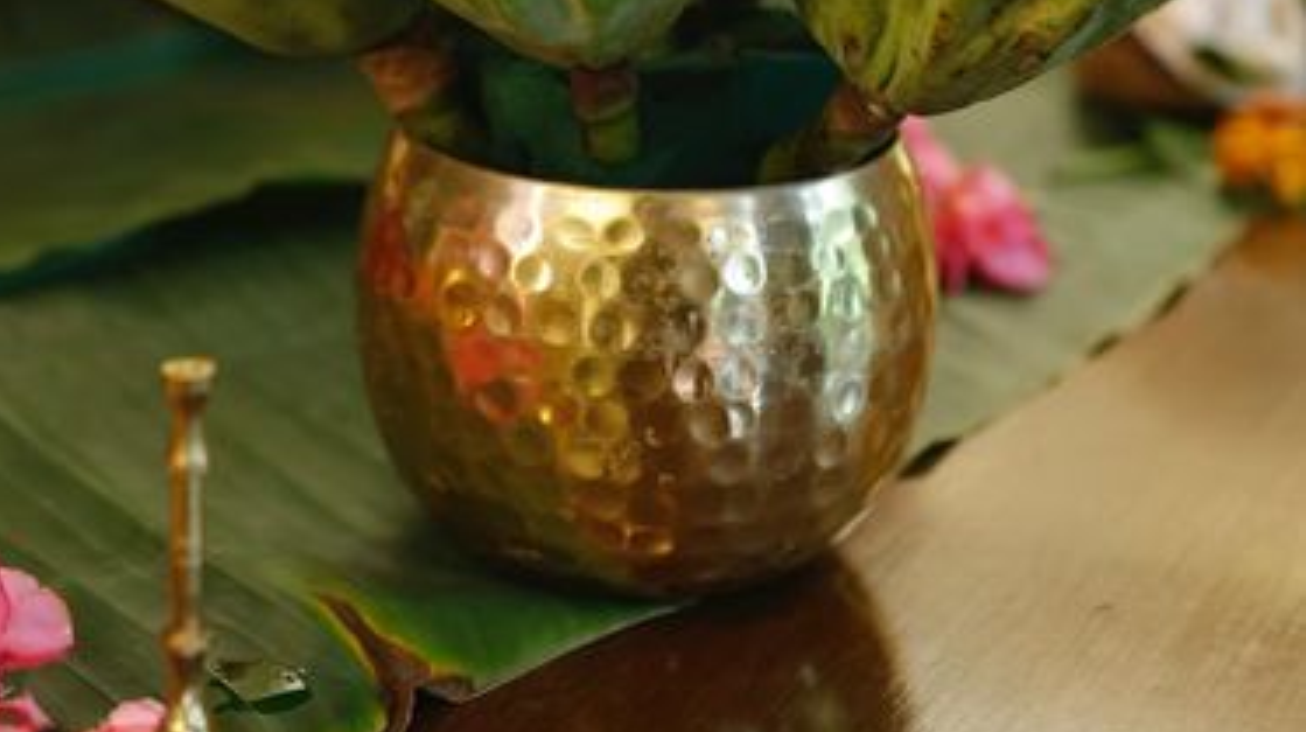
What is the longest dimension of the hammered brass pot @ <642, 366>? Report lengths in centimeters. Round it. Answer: 11 centimetres
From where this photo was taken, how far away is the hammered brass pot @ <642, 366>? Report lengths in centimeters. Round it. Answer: 73 centimetres
